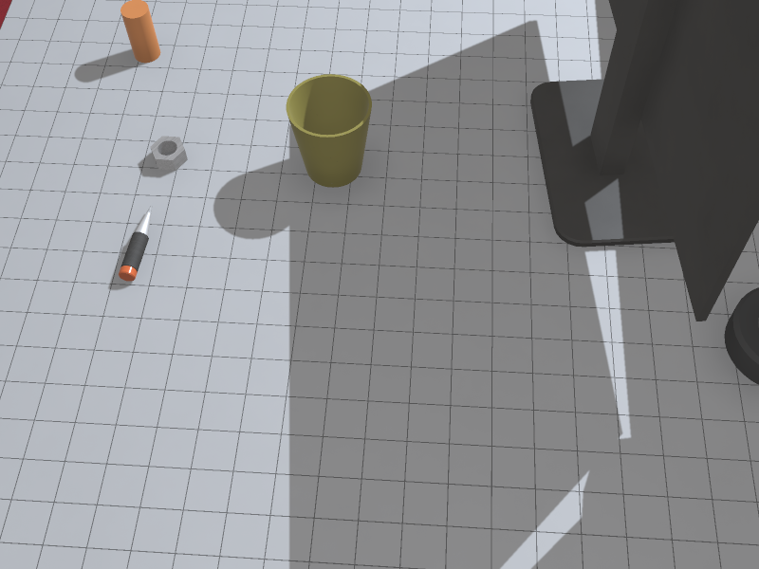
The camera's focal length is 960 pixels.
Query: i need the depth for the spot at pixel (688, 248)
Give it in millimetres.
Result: 801 millimetres
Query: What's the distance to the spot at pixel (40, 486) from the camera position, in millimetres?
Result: 813 millimetres
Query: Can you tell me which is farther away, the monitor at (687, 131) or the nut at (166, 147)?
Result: The nut
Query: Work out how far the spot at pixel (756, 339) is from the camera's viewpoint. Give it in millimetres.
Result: 841 millimetres
